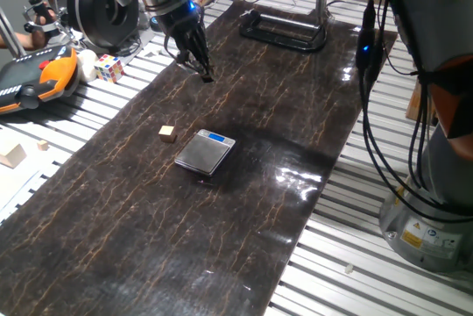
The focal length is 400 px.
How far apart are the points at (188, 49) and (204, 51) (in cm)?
6.1
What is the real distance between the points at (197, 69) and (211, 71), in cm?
6.1
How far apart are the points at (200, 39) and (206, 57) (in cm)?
4.1
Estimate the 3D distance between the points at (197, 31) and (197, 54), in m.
0.04
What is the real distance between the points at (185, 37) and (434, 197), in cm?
52.5
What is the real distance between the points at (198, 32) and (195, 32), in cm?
0.7
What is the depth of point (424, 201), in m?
0.69
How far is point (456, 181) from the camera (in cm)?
66.0
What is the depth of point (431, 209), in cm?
68.7
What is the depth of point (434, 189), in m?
0.67
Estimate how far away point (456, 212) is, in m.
0.67
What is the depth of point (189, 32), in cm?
76.9
